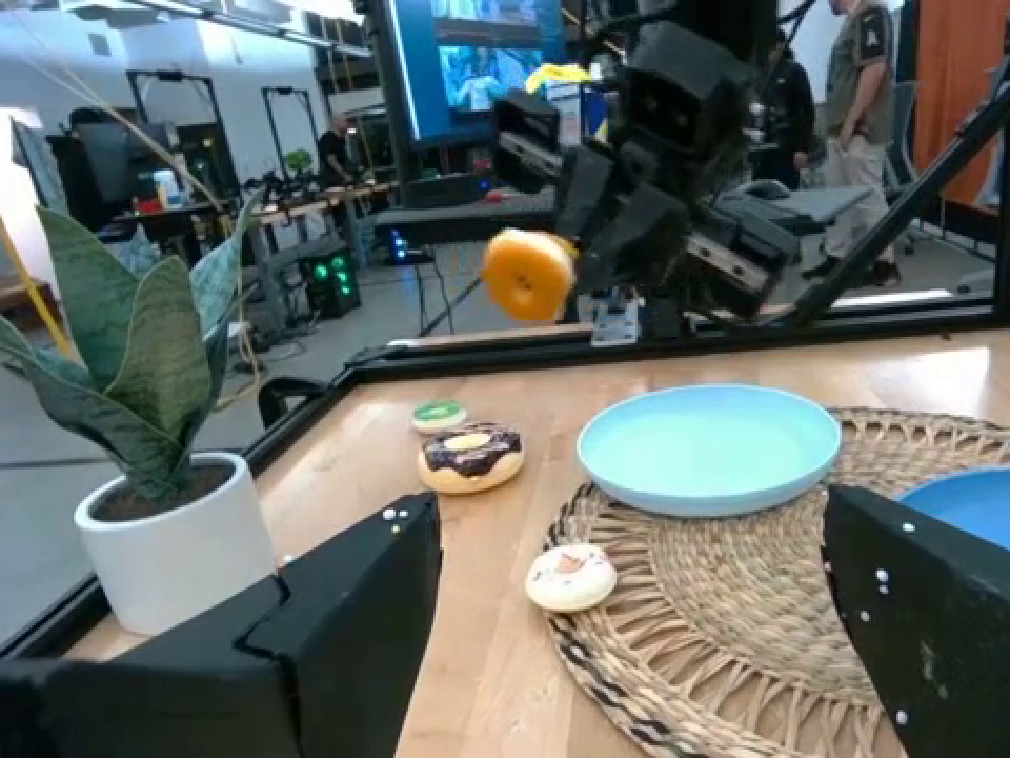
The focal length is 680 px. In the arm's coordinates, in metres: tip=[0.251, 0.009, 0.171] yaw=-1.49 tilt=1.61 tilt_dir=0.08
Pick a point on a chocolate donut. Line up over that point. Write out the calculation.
Chocolate donut: pixel (470, 455)
Spot straight below the gripper: below the image
Error right in the image ≈ -0.101 m
Error up in the image ≈ 0.370 m
Image right, in the arm's axes = (cos(yaw), sin(yaw)) = (cos(-1.49), sin(-1.49)) = (0.081, -0.997)
Image up, in the arm's axes = (-sin(yaw), cos(yaw)) = (0.997, 0.081)
Move = error right * image right + error up * image up = -0.101 * (0.081, -0.997) + 0.370 * (0.997, 0.081) = (0.361, 0.131) m
New position = tip + move = (0.251, 0.009) + (0.361, 0.131) = (0.612, 0.140) m
Length of the move = sqrt(0.361^2 + 0.131^2) = 0.384 m
Lined up before moving (within 0.02 m)? 0.384 >= 0.02, so no
